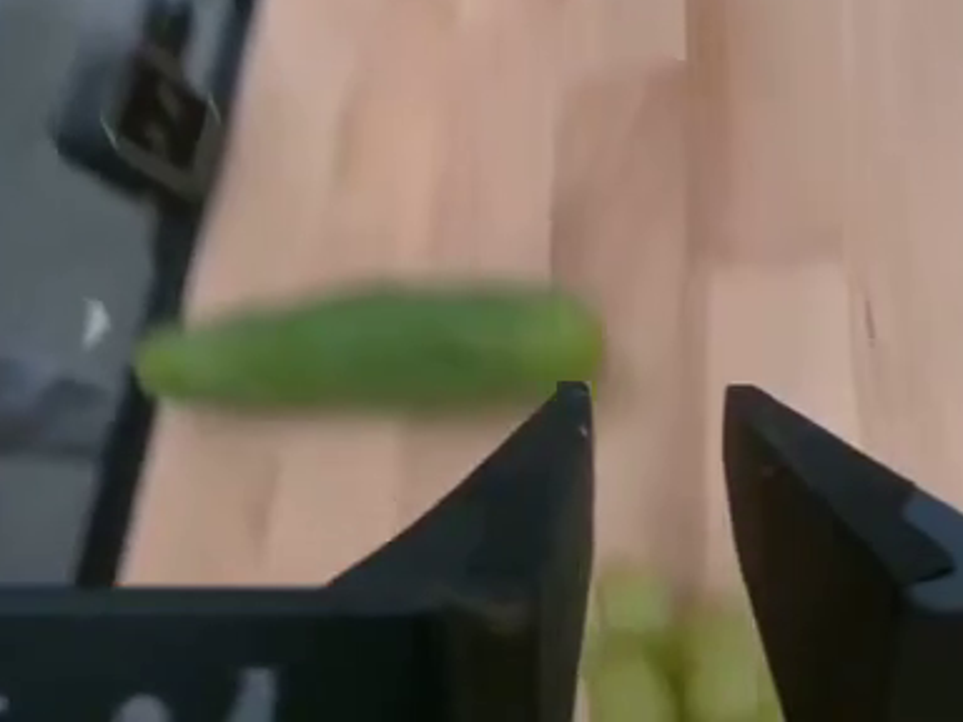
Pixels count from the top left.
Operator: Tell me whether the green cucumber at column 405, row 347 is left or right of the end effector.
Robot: Left.
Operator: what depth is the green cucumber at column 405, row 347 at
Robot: 236 millimeters.
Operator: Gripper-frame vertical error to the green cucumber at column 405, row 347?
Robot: 47 millimeters down.
